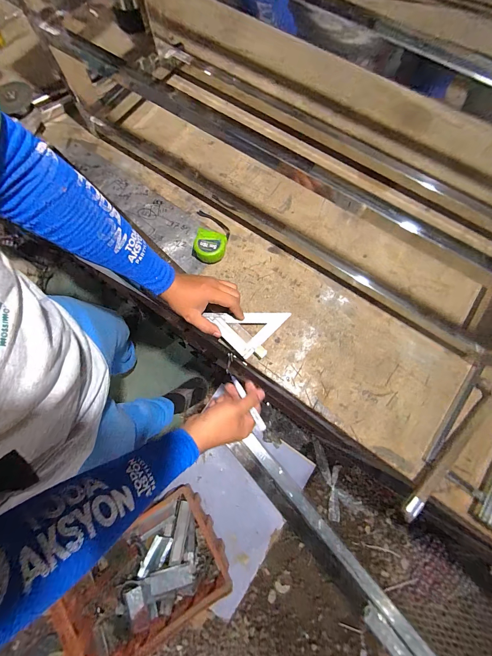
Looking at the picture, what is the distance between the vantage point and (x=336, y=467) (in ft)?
3.924

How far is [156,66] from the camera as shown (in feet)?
2.307

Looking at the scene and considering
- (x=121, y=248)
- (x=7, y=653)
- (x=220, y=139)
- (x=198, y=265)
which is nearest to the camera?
(x=121, y=248)

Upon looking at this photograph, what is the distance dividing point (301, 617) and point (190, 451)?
1119 mm

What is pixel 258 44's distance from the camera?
768 mm

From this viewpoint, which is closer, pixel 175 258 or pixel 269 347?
pixel 269 347

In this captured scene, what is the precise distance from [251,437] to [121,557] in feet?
2.122

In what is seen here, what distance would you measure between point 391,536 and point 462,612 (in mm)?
303

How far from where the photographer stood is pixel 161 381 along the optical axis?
54.57 inches

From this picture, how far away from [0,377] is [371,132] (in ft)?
2.886

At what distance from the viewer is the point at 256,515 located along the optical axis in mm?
1127

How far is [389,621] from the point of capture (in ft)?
3.224

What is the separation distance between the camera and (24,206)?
12.51 inches

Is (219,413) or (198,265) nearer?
(219,413)

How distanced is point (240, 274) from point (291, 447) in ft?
3.036

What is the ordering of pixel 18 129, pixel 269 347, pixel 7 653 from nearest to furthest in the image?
pixel 18 129, pixel 269 347, pixel 7 653

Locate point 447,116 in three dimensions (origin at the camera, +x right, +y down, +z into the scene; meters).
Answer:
(0.514, -0.540, 0.703)

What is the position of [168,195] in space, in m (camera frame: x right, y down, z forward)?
(-0.181, -0.306, 0.640)

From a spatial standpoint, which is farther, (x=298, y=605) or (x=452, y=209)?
(x=298, y=605)

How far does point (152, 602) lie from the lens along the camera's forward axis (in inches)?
38.10

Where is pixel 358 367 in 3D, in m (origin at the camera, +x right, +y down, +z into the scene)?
(0.217, 0.077, 0.531)

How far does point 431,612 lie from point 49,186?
164.4 cm

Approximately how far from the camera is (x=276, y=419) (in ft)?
4.062
